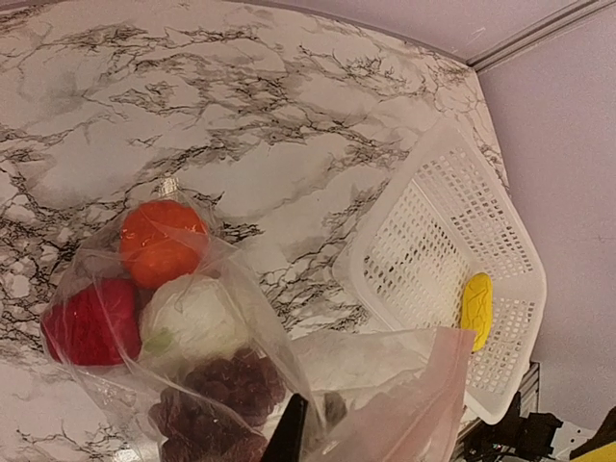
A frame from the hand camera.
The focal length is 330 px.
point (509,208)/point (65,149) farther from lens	Point (509,208).
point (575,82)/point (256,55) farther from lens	Point (575,82).
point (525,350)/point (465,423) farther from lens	Point (465,423).
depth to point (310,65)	39.8 centimetres.
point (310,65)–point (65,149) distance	31.7 centimetres.
